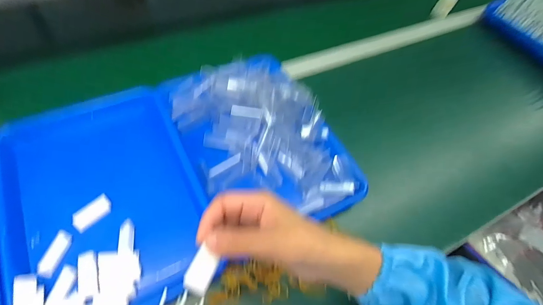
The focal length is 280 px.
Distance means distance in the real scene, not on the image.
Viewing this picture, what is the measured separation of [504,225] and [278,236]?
4.034 feet

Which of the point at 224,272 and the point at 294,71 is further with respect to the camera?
the point at 294,71

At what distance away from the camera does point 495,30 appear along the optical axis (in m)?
0.872

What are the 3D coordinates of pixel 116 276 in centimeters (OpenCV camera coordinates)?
(-19.1, 15.2, 33.3)

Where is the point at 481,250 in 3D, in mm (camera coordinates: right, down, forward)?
(770, 362, 1112)

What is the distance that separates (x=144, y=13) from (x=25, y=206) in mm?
1017

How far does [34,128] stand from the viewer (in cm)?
40.4

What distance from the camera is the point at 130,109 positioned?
17.86 inches

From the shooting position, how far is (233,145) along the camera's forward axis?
45.4 centimetres

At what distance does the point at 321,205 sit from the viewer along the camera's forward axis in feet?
1.388

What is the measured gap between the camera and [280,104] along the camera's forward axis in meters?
0.481

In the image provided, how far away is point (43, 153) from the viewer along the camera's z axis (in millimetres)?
400

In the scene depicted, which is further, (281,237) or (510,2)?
(510,2)

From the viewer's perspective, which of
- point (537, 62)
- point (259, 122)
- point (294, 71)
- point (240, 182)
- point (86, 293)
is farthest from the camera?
point (537, 62)

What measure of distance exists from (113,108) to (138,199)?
0.163 metres

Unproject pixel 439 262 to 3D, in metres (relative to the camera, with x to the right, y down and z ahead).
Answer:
(0.151, 0.100, 0.271)

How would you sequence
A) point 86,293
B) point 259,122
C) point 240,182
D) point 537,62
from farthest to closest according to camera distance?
point 537,62 → point 259,122 → point 240,182 → point 86,293

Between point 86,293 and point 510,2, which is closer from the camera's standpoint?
point 86,293

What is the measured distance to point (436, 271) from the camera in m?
0.271

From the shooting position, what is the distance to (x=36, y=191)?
0.381 metres

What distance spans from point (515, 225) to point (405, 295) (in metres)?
1.161

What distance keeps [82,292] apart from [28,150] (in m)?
0.233

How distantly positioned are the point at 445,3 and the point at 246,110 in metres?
0.669
